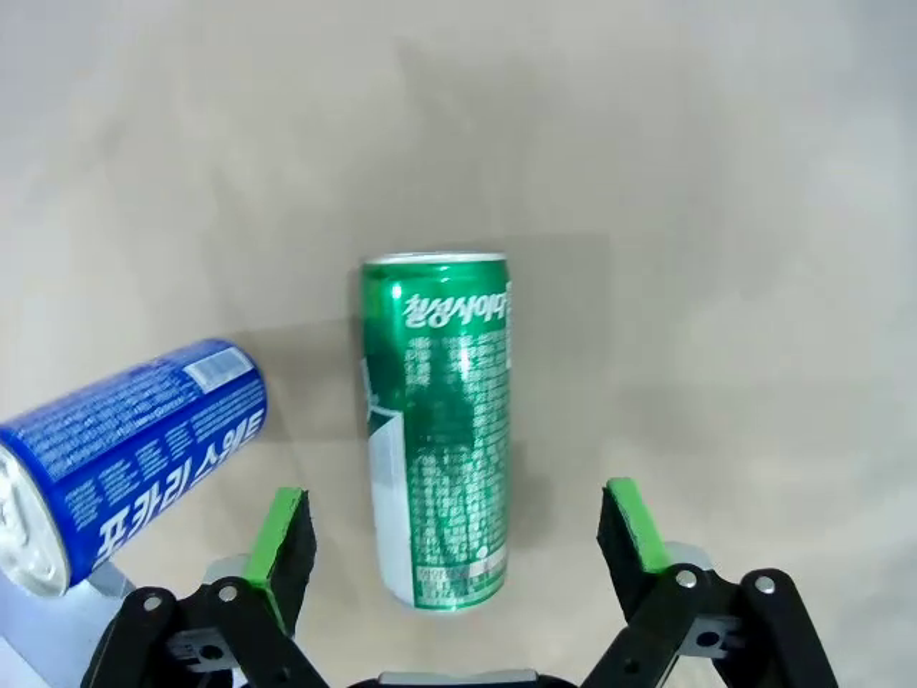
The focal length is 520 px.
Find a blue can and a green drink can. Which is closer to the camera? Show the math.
Blue can: pixel (101, 459), depth ≈ 12.0 cm
Green drink can: pixel (437, 364), depth ≈ 16.0 cm
Compare the depths: 12.0 < 16.0
Closer: blue can
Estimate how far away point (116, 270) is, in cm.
22.0
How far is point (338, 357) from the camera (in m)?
0.21
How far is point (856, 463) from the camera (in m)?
0.20
